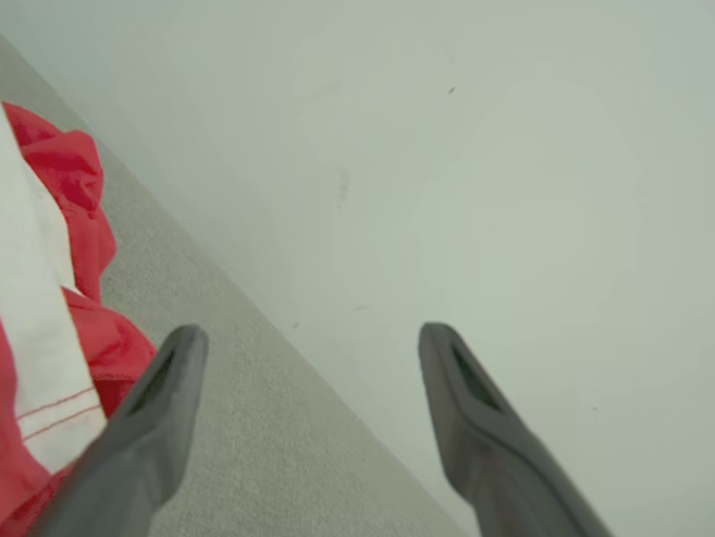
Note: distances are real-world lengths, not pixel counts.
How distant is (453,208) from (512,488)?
614 millimetres

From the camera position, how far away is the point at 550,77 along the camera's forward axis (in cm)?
60.0

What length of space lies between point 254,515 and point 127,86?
0.489 meters

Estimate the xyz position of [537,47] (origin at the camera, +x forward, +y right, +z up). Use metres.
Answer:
(0.583, 0.188, 0.232)

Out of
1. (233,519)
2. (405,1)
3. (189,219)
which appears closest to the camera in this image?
(233,519)

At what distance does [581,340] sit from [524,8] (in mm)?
453

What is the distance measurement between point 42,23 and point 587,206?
653 mm

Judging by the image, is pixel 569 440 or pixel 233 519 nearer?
pixel 233 519

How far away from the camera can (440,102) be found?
0.604 metres

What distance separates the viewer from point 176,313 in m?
0.300

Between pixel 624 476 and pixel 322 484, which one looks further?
pixel 624 476

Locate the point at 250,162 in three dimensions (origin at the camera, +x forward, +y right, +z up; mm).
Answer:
(621, -125, 123)

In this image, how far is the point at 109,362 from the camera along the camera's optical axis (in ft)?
0.512

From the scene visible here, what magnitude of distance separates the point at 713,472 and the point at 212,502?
3.255 feet

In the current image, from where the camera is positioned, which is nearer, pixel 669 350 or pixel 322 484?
pixel 322 484

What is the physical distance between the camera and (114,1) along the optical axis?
52.2 cm

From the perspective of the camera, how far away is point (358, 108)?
0.599 meters

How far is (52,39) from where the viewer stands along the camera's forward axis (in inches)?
21.03

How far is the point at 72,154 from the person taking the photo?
0.240 meters

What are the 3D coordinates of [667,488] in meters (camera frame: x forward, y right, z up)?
(0.959, 0.523, -0.374)

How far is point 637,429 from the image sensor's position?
0.884 metres

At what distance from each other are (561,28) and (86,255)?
54.2 cm

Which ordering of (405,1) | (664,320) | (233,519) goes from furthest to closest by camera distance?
(664,320) > (405,1) > (233,519)
